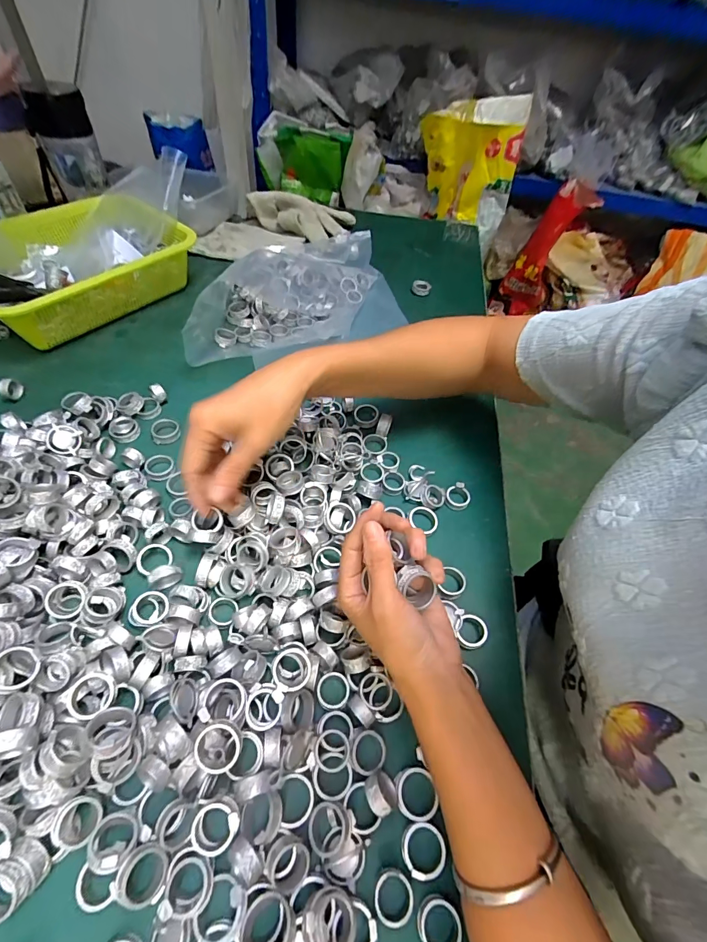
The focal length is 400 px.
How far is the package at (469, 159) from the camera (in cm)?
132.8
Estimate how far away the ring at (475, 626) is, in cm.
31.7
